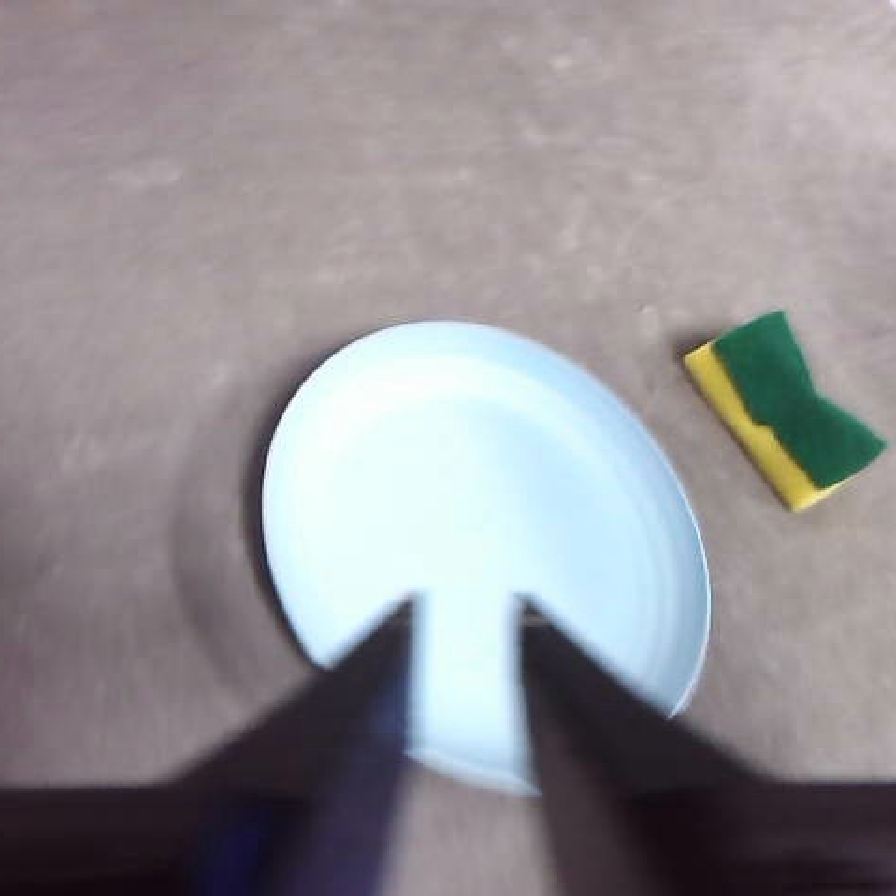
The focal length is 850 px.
how far is the hand from the sponge at the finger tips
360mm
How far left or right of the fingertips is the bright plate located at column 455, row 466?
Left 5mm
if the hand moves 400mm straight ahead, does it still fall short of the bright plate
No
